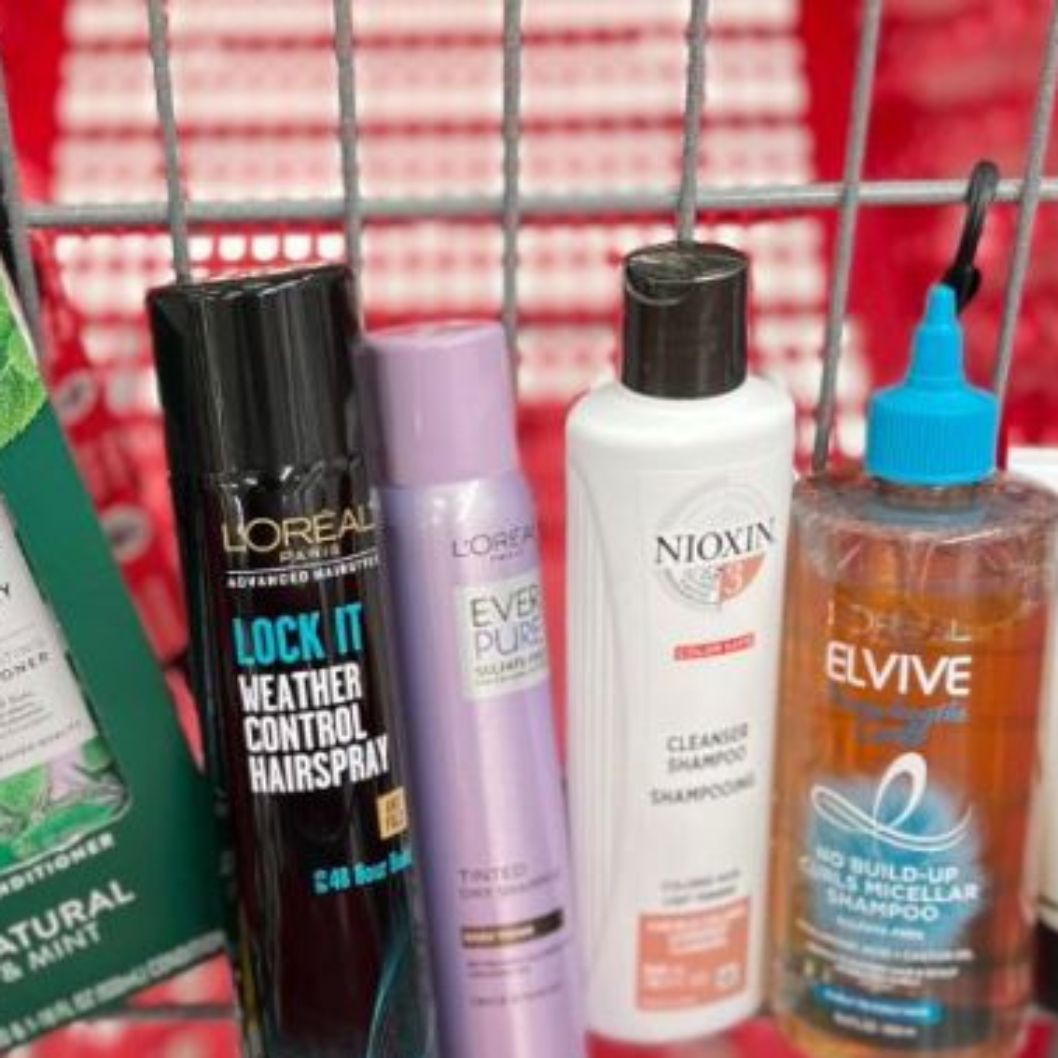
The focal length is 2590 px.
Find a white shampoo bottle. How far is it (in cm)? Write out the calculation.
Pixel: (675, 653)
Endpoints: (664, 1037), (687, 244)
Size in pixels = √((687 − 664)² + (1037 − 244)²) = 793 px
True size ≈ 20.2 cm
Depth = focal length × true size / size in pixels = 2590 × 20.2 / 793 = 66.0 cm
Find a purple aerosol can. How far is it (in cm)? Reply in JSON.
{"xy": [480, 717], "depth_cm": 65.2}
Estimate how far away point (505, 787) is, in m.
0.66
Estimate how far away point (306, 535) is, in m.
0.61
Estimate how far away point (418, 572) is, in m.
0.64
